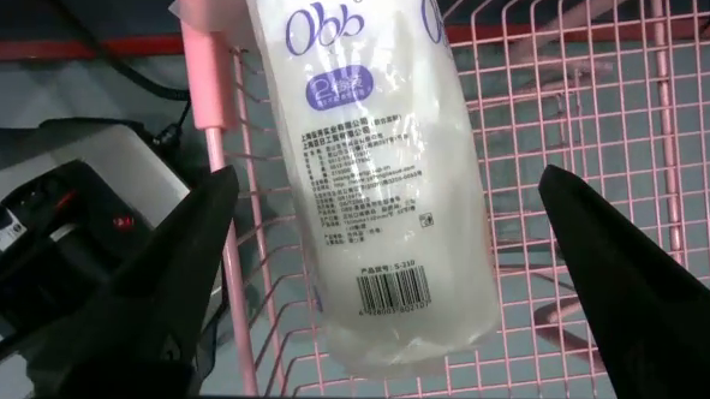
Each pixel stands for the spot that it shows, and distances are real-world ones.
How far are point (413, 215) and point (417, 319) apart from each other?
0.138 ft

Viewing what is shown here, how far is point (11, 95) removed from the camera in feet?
2.687

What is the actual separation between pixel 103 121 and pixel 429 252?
68.0 cm

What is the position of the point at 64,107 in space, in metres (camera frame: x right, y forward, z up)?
(-0.606, 0.812, 0.192)

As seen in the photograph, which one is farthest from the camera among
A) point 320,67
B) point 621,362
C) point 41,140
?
point 41,140

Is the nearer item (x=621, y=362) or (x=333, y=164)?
(x=621, y=362)

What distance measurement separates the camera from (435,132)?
156mm

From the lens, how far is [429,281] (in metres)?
0.154

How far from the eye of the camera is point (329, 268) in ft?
0.536

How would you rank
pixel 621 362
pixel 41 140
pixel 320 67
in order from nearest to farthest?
pixel 621 362, pixel 320 67, pixel 41 140

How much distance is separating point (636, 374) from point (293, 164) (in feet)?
0.423

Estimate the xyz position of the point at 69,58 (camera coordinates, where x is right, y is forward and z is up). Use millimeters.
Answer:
(-585, 795, 289)

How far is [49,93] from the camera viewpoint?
81.2 cm

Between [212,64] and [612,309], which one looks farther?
[212,64]

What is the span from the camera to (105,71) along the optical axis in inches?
31.37

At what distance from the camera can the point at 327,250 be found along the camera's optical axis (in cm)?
16.3

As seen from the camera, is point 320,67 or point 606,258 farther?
point 320,67

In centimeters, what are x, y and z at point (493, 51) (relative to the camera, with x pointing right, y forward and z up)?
(30.0, 84.3, 32.1)

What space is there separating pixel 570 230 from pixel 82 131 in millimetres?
745

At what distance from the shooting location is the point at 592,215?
0.336 feet

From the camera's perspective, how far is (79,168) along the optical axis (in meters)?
0.656

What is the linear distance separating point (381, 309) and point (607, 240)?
0.089 m

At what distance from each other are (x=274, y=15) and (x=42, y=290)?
755mm
